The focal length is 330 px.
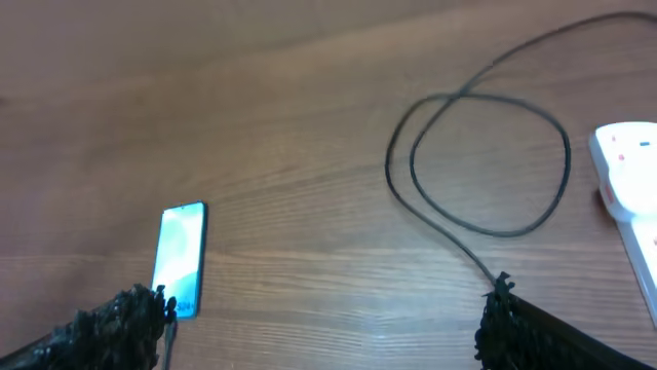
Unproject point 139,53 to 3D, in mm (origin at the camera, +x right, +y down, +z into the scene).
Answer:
(-361, -251, 639)

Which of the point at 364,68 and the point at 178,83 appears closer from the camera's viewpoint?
the point at 364,68

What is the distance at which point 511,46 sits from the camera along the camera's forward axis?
17.72 inches

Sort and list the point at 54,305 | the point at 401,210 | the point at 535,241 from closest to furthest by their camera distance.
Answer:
the point at 535,241 < the point at 401,210 < the point at 54,305

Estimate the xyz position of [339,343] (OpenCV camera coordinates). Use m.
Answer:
(0.015, 0.172, 0.357)

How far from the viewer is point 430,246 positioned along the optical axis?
0.37 metres

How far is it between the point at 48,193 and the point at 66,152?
0.293 feet

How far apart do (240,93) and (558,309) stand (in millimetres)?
527

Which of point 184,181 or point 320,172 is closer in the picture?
point 320,172

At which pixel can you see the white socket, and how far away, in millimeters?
(627,163), 299 millimeters

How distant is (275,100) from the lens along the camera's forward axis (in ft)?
1.77

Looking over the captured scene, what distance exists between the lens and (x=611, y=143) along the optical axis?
336 millimetres

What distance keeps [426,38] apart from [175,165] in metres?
0.44

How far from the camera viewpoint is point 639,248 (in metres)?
0.30

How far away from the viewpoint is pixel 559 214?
1.134 ft

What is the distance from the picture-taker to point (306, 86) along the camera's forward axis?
53.3cm

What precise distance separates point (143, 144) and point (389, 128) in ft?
1.43

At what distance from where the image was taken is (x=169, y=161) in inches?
21.79
